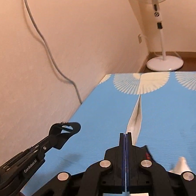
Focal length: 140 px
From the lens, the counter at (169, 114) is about 366 mm away.
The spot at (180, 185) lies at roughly 53 mm from the camera.
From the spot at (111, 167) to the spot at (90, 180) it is 18 mm.
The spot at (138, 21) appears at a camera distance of 1175 mm.
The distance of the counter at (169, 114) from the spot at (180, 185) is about 356 mm.
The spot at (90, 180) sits 64 mm from the camera.
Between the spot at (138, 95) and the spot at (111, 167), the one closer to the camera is the spot at (111, 167).
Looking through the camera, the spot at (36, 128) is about 393 mm away.
